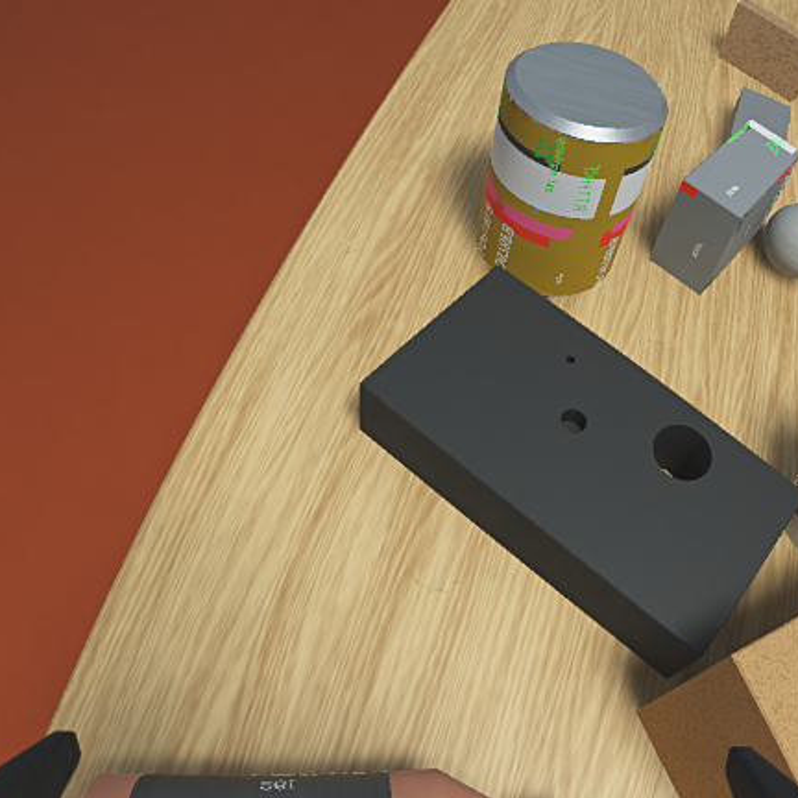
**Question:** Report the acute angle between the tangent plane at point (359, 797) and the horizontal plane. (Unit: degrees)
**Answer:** 47

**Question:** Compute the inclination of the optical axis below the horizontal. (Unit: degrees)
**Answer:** 58

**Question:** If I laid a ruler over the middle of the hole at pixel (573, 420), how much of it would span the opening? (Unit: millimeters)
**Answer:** 11

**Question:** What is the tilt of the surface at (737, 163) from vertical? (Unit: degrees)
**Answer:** 90

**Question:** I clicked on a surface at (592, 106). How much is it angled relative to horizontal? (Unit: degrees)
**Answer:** 0

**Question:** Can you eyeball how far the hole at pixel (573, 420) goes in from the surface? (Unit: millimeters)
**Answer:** 10

